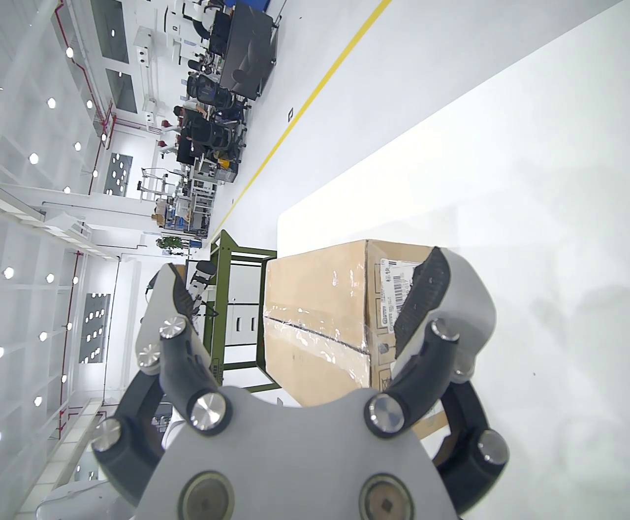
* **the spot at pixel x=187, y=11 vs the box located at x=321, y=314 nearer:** The box located at x=321, y=314
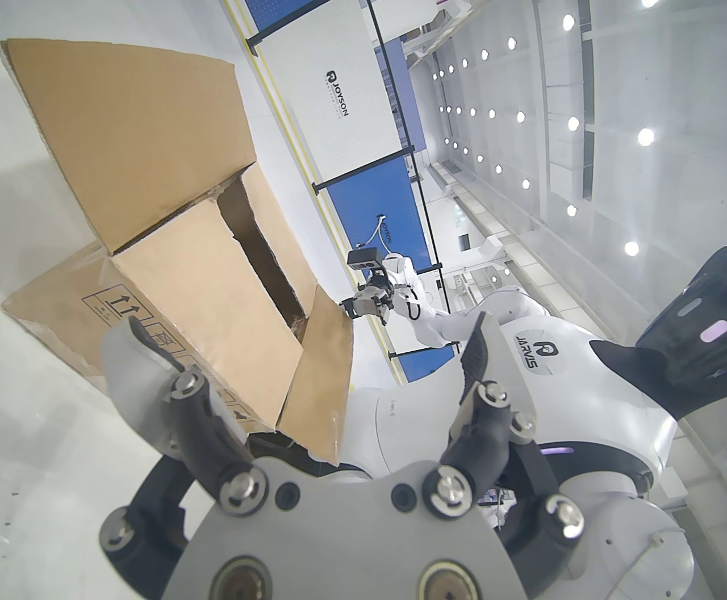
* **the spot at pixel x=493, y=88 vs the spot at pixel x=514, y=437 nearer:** The spot at pixel x=514, y=437
